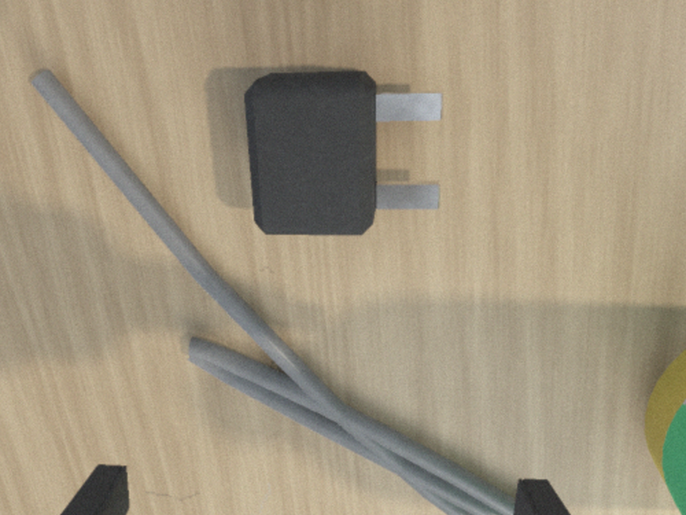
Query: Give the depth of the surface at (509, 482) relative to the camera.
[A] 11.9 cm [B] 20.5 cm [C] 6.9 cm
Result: [B] 20.5 cm
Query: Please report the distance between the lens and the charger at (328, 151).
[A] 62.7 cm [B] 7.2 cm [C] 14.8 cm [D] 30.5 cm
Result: [C] 14.8 cm
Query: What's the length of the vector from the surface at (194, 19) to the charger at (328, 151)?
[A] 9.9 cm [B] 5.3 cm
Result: [B] 5.3 cm
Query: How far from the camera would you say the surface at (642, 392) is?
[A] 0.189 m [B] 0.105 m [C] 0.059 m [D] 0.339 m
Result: [A] 0.189 m
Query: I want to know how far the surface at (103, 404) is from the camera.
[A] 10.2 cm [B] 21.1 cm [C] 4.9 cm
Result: [B] 21.1 cm
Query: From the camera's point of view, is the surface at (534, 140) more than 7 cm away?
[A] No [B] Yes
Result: [B] Yes
